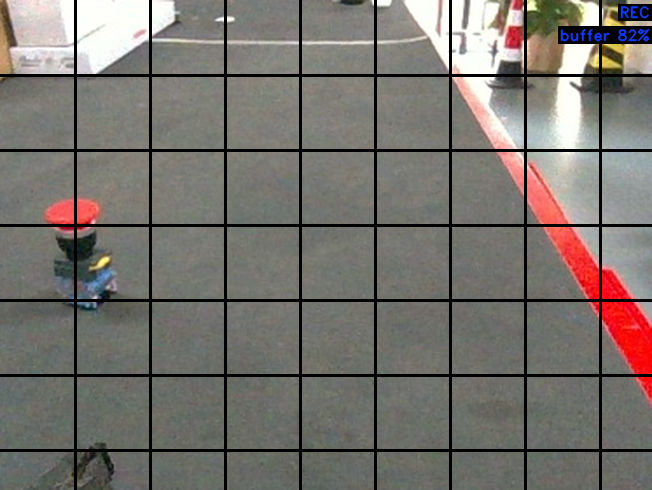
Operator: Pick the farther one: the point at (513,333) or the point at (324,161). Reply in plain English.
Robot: The point at (324,161) is the farther one.
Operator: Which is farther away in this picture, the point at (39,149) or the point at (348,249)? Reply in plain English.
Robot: Probably the point at (39,149).
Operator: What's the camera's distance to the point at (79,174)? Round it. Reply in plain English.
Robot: 82 centimetres, roughly.
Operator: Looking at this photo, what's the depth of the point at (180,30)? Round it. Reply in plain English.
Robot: Looks like 160 centimetres.
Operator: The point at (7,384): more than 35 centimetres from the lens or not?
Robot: Yep
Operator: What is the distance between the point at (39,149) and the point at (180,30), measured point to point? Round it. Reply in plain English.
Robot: My estimate is 80 centimetres.
